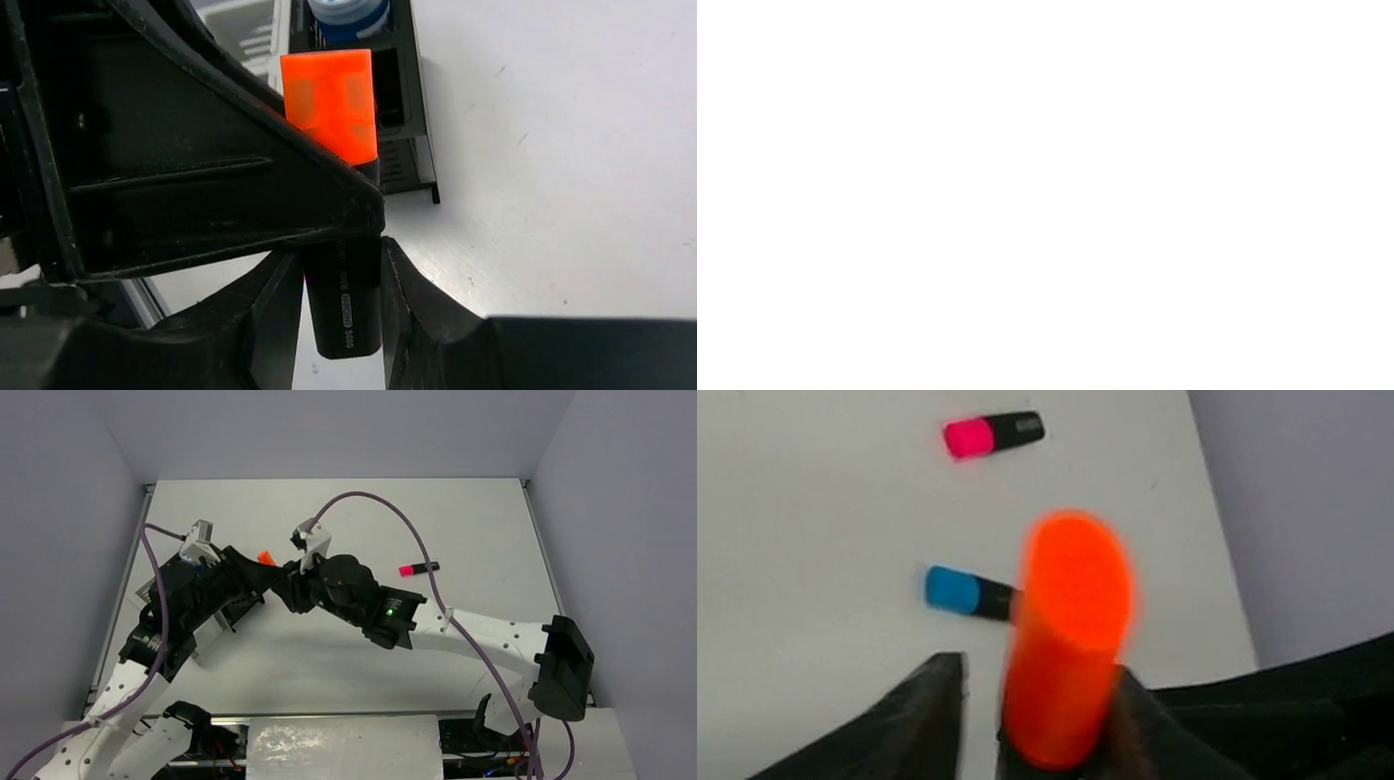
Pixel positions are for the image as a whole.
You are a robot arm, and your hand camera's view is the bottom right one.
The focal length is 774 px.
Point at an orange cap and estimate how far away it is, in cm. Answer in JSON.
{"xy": [1069, 628], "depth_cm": 10.2}
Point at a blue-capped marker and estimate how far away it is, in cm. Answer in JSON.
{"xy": [968, 593], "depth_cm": 49.7}
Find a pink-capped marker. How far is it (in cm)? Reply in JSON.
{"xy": [992, 434], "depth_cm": 55.2}
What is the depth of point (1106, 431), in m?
0.702
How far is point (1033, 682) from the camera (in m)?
0.108
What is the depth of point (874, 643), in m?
0.451
